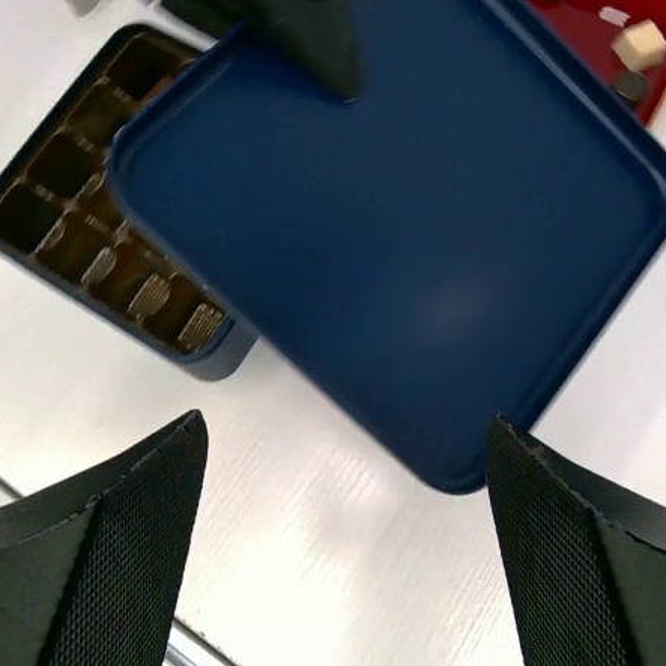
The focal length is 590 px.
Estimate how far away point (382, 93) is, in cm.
23.9
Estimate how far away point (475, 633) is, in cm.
34.7
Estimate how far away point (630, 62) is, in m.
0.427
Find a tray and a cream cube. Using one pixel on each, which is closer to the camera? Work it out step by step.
Tray: pixel (433, 239), depth ≈ 23.7 cm
Cream cube: pixel (641, 45), depth ≈ 41.9 cm
Depths: 23.7 < 41.9
Closer: tray
